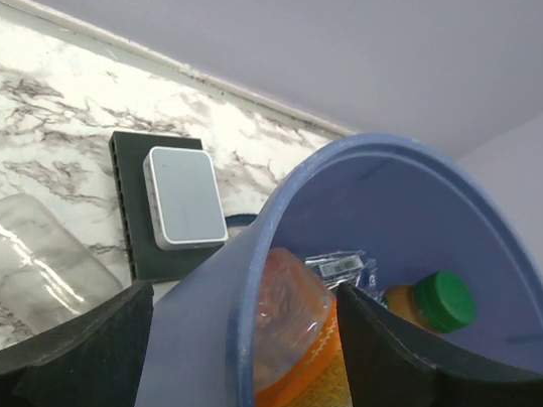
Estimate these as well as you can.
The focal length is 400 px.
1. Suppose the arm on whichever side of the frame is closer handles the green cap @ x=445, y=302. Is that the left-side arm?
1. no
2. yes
1. no
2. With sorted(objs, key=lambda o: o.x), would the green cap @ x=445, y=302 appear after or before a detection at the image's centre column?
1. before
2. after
2. after
